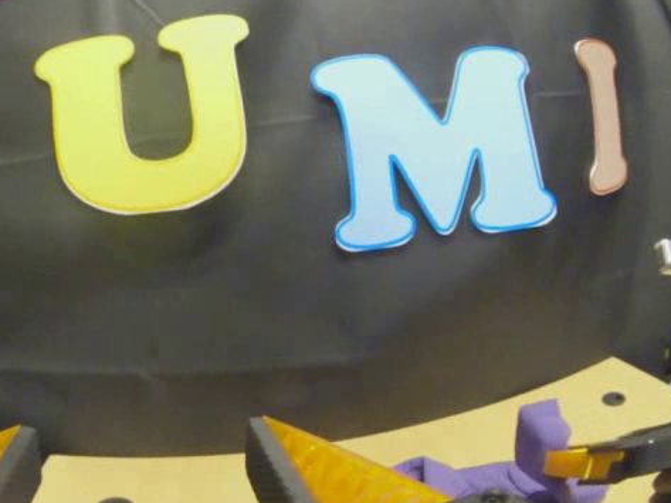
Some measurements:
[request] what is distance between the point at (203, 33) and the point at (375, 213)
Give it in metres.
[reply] 0.45 m
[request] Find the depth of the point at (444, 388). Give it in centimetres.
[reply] 83 cm
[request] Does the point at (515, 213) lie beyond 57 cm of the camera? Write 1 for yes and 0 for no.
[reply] 1
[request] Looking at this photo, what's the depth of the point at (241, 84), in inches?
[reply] 28 in
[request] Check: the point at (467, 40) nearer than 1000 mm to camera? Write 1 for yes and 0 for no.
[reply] 1
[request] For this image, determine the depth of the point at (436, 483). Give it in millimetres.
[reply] 614 mm
